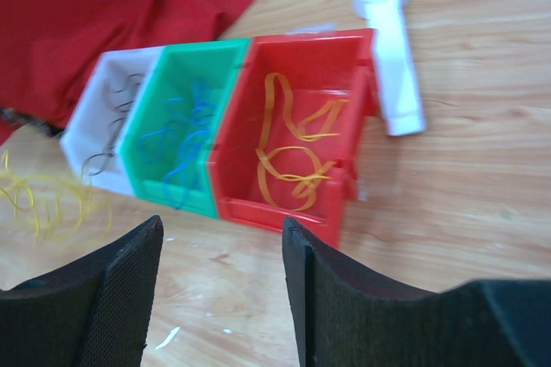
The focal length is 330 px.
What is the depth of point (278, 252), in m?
0.321
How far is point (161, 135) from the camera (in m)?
0.393
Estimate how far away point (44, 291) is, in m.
0.064
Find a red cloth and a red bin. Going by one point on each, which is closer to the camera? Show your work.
Red cloth: at (8, 53), depth ≈ 42.2 cm
Red bin: at (321, 61), depth ≈ 31.6 cm
Depths: 31.6 < 42.2
Closer to the camera: red bin
